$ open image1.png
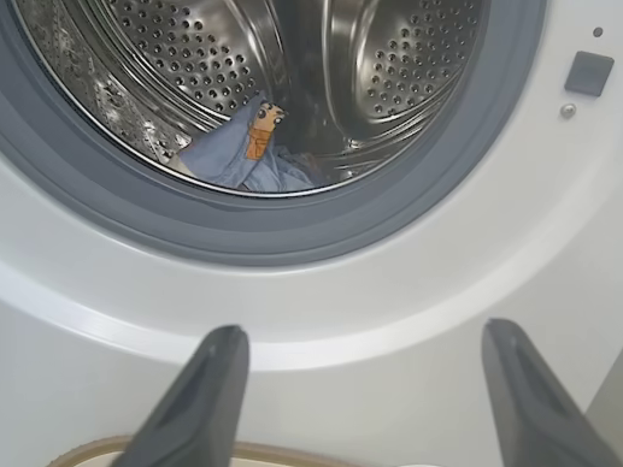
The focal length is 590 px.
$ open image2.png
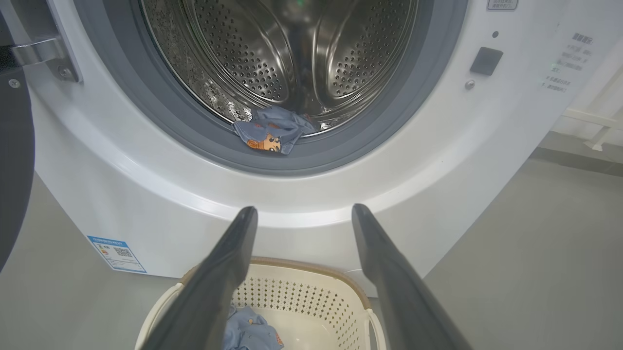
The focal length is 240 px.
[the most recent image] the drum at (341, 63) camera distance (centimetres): 56.6
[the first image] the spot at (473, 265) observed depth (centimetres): 38.0
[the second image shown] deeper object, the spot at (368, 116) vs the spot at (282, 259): spot at (282, 259)
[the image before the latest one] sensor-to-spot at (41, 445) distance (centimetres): 48.8
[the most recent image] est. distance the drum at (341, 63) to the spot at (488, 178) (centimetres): 41.5
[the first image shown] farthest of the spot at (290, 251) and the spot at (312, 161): spot at (312, 161)
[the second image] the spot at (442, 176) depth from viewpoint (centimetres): 27.0
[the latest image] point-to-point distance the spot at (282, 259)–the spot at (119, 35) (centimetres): 34.7
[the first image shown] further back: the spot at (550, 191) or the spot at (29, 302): spot at (29, 302)
